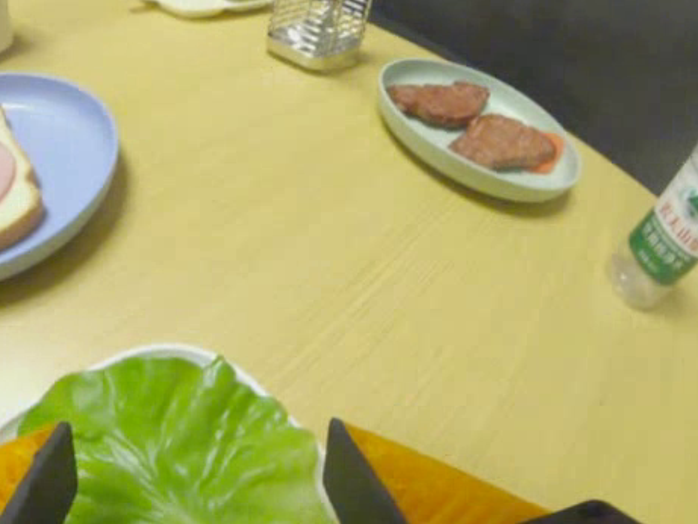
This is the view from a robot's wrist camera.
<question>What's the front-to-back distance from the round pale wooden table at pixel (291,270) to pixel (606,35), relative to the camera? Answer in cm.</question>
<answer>23.9 centimetres</answer>
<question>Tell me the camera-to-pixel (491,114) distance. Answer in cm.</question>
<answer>44.2 centimetres</answer>
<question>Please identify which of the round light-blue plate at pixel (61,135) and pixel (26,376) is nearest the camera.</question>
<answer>Pixel (26,376)</answer>
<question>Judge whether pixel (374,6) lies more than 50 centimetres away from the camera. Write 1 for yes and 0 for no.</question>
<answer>1</answer>
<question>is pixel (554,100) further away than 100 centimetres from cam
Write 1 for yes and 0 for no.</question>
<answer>0</answer>
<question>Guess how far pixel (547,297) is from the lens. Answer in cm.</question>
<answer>34.0 centimetres</answer>
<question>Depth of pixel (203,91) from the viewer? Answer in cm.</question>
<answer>38.0 centimetres</answer>
